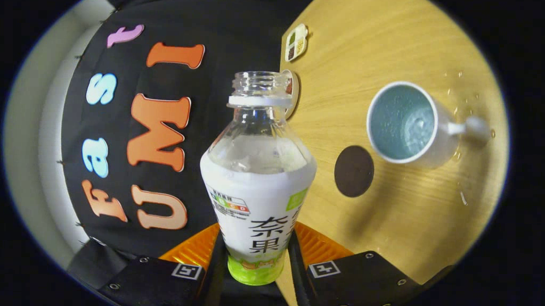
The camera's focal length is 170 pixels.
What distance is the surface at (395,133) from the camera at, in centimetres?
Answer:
15.5 cm.
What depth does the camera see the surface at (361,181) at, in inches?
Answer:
9.9 in.
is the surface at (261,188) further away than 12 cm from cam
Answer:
no
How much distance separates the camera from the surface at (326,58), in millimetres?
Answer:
Roughly 343 mm from the viewpoint.
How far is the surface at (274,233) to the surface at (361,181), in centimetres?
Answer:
21.4 cm
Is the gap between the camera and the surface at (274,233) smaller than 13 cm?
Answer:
yes
